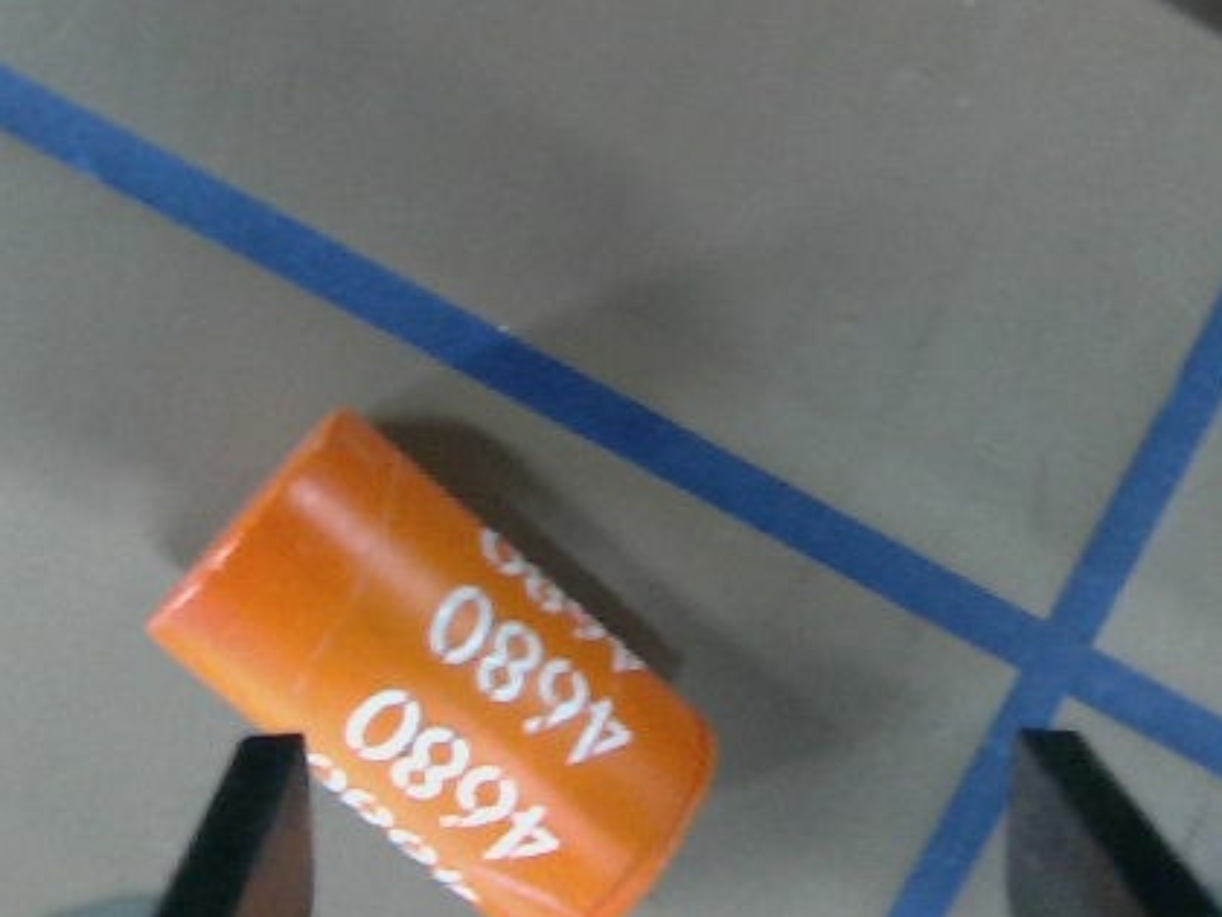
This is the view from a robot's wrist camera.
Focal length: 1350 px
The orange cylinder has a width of 4 cm.
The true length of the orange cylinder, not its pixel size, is 8 cm.
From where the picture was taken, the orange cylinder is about 19 cm away.
